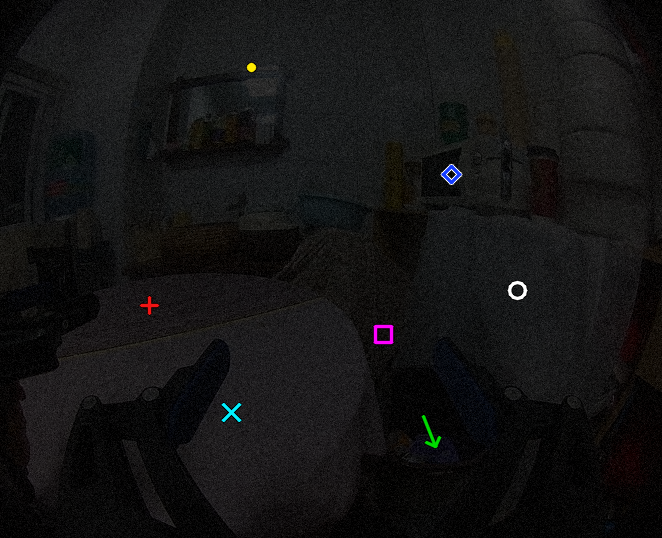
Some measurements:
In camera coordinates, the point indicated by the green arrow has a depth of 48 cm.
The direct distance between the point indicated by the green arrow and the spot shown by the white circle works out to 42 cm.
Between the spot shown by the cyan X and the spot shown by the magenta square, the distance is 95 cm.
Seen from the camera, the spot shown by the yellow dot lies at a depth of 114 cm.
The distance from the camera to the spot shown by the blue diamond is 84 cm.
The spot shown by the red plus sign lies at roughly 48 cm from the camera.
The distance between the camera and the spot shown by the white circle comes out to 43 cm.
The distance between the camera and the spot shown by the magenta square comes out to 111 cm.
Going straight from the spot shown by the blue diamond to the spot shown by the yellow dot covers 132 cm.
